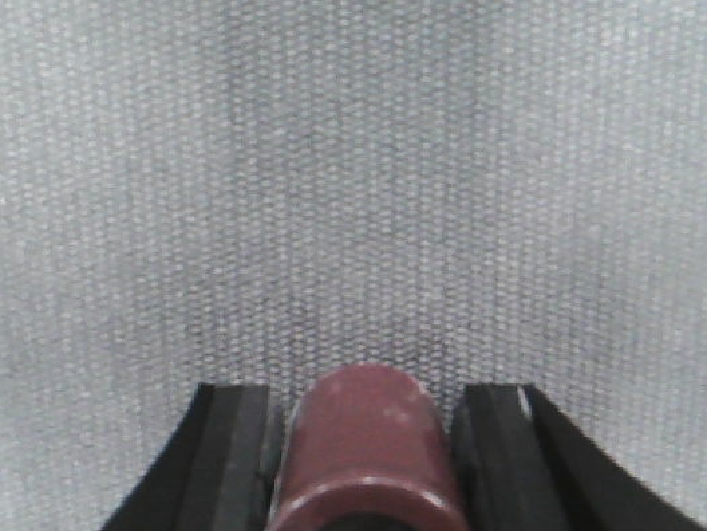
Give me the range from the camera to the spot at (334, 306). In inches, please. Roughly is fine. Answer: 5 inches.
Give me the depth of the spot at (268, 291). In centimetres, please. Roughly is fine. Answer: About 13 centimetres.
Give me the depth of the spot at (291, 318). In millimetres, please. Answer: Around 133 millimetres.
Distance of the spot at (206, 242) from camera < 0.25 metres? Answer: yes
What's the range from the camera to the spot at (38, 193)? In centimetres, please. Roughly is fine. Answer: Depth: 13 centimetres.
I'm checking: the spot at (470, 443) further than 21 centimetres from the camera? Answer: no
